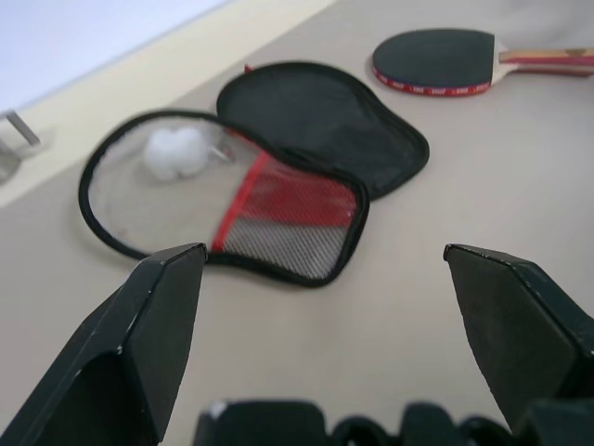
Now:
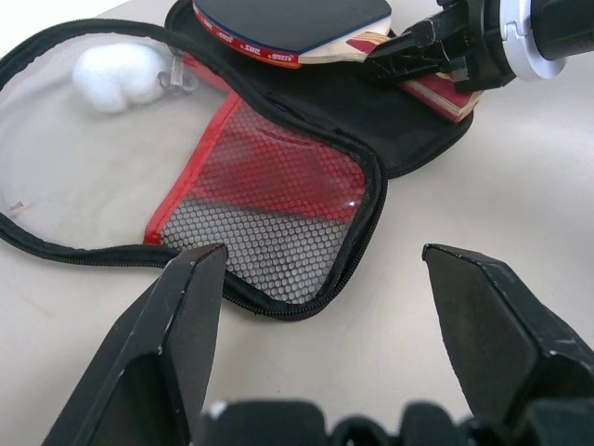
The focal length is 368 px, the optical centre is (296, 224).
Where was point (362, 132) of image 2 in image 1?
[350, 170]
